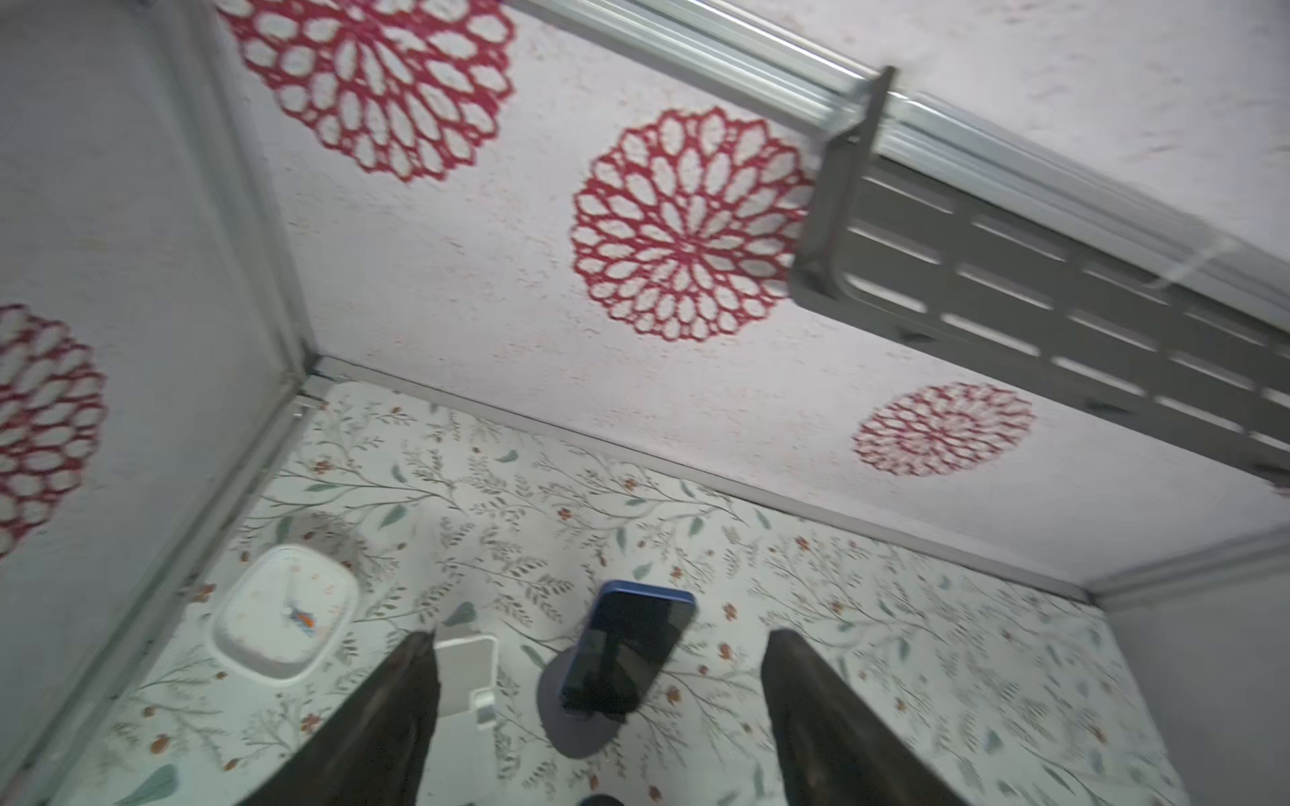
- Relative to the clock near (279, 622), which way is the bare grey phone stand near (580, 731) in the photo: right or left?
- right
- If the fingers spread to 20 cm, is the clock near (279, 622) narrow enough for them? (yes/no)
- yes
